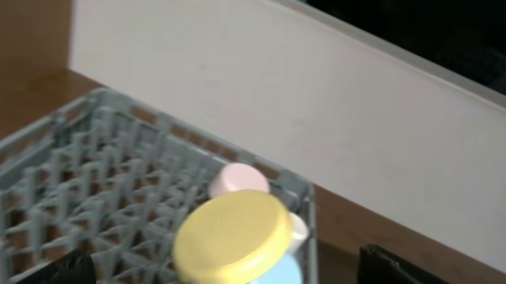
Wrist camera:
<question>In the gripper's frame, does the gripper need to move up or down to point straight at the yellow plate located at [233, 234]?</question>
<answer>down</answer>
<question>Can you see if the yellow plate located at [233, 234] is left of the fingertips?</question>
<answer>no</answer>
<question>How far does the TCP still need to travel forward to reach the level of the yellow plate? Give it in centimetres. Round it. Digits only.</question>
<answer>24</answer>
